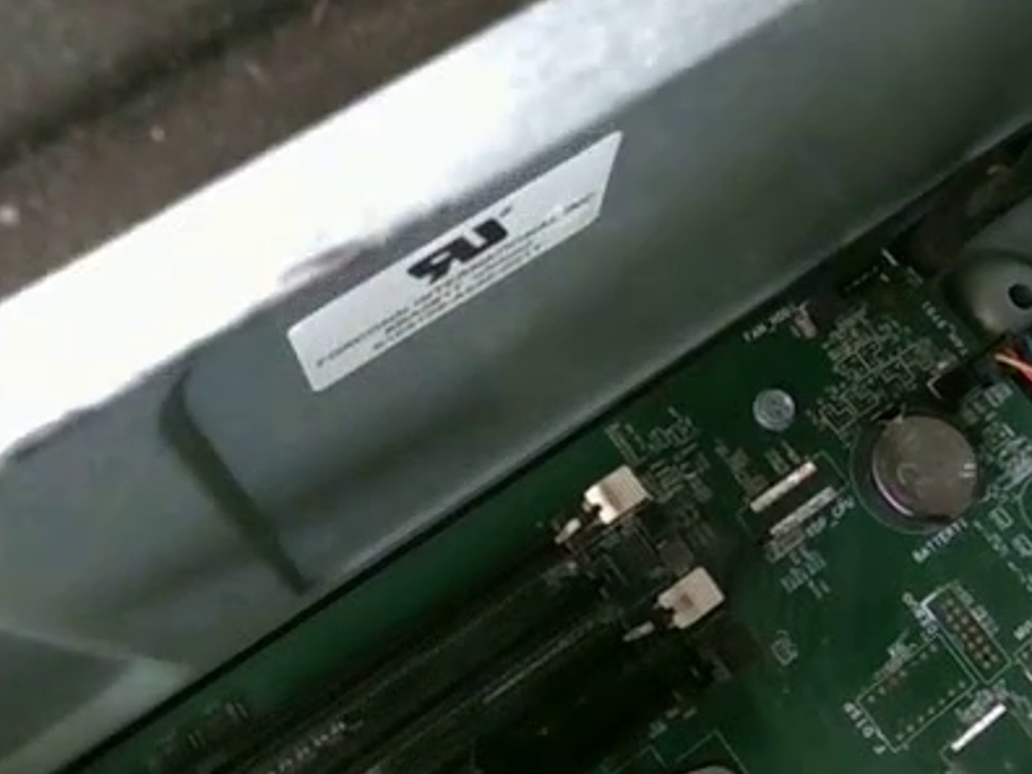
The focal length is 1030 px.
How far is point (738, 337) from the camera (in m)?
0.20
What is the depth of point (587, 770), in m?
0.17
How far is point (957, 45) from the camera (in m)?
0.13
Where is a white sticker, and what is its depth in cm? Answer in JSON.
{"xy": [506, 235], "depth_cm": 8.5}
